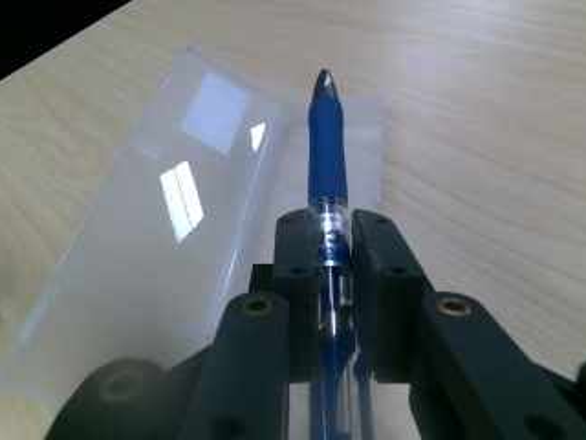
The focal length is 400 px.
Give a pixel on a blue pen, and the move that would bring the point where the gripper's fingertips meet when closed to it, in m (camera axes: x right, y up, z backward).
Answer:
(328, 156), offset (0.000, 0.024, -0.001)

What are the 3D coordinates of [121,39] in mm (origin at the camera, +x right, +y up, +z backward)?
(-182, 192, -422)

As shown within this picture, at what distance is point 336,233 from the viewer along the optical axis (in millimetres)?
98

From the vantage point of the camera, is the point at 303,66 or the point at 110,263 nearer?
the point at 110,263

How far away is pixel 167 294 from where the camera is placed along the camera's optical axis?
183mm

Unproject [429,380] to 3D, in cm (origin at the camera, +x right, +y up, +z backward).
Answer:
(2.4, -2.8, -7.0)

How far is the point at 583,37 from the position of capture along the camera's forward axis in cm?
28.3

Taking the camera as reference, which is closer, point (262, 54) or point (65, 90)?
point (262, 54)

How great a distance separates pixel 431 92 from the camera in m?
0.28

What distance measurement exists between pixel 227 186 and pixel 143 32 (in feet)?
0.95

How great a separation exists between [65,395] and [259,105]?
0.20 metres

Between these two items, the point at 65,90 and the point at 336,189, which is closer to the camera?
the point at 336,189

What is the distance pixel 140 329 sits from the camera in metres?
0.17

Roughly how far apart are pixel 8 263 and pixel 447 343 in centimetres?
29.4

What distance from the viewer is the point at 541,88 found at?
262mm

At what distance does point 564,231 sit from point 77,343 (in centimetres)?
22.8

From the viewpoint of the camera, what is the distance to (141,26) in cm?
43.1

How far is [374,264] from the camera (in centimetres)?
7.9
